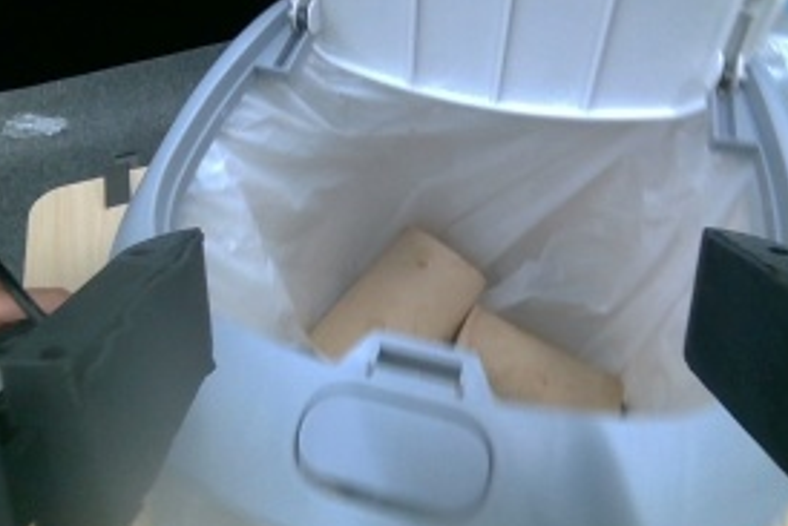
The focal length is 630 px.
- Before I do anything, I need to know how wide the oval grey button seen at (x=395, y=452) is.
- Close to 2.1 cm.
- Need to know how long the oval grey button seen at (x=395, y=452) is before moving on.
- Around 4.0 cm long.
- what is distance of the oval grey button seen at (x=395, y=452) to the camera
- The camera is 13.1 cm from the oval grey button seen at (x=395, y=452).
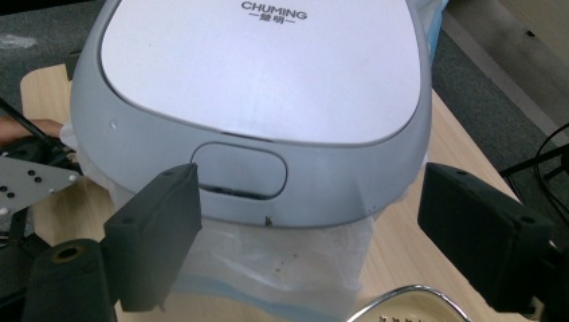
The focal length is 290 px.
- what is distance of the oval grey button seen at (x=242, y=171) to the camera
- The camera is 12.6 cm from the oval grey button seen at (x=242, y=171).
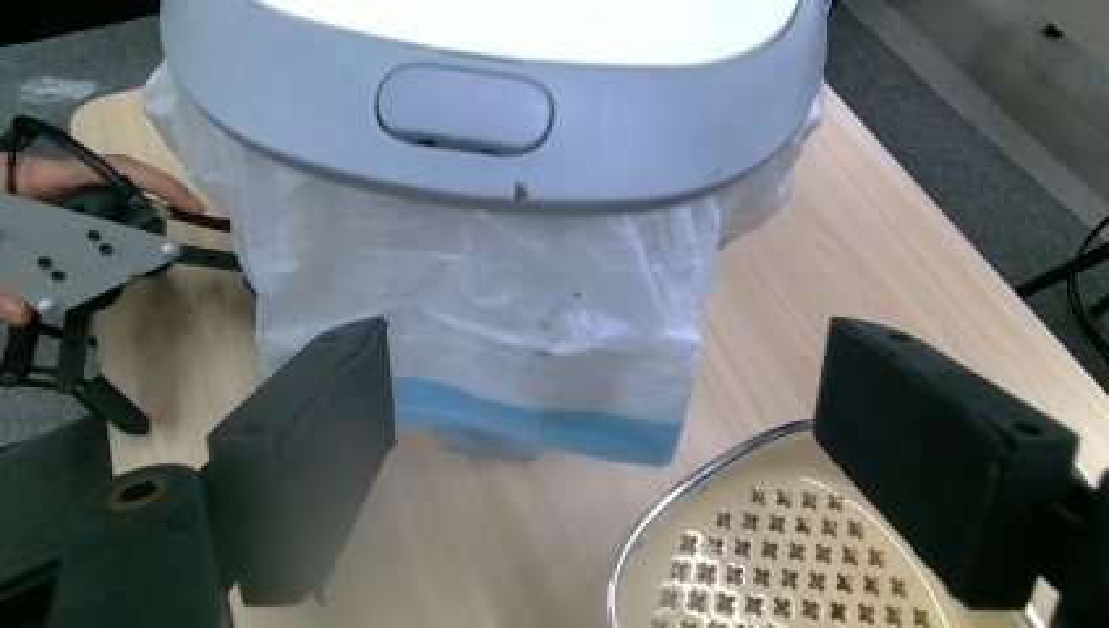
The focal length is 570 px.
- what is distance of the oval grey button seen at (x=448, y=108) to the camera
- The camera is 13.4 cm from the oval grey button seen at (x=448, y=108).
